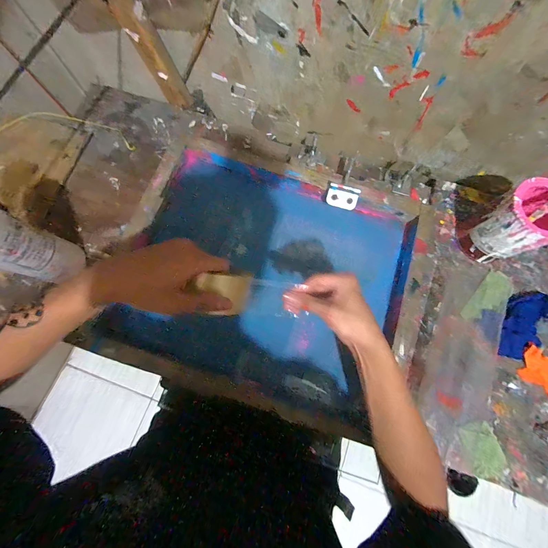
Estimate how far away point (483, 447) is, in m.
0.45
